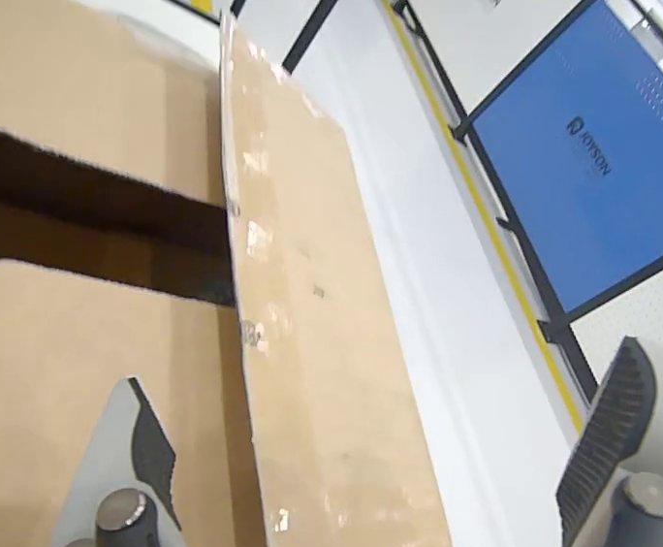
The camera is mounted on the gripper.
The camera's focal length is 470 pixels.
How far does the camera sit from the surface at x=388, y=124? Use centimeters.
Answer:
~234.3 cm
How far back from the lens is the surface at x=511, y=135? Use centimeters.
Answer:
~275.8 cm
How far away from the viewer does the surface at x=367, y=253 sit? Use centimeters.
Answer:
~28.9 cm
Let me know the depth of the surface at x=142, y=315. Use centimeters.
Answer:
~18.4 cm
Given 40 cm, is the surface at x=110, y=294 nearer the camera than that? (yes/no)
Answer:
yes
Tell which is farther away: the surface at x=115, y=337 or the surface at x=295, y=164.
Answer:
the surface at x=295, y=164
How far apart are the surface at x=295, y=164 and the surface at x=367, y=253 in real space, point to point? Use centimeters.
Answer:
~6.7 cm
